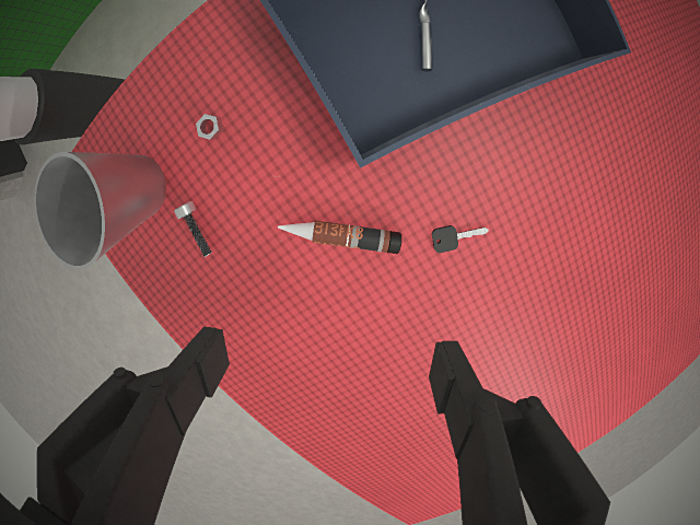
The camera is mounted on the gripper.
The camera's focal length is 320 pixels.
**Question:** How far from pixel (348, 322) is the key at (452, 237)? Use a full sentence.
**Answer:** distance from the key at (452, 237) to pixel (348, 322) is roughly 12.4 centimeters

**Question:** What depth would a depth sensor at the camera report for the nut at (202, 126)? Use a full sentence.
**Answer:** From the lens, the nut at (202, 126) is about 22.9 centimeters away.

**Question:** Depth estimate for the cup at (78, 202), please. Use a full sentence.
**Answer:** The cup at (78, 202) sits 20.0 centimeters from the camera.

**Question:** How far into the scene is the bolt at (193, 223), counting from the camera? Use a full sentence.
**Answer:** The picture puts the bolt at (193, 223) at a depth of 25.4 centimeters.

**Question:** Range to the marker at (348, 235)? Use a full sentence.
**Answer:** From the viewpoint of this photo, the marker at (348, 235) is 25.0 centimeters away.

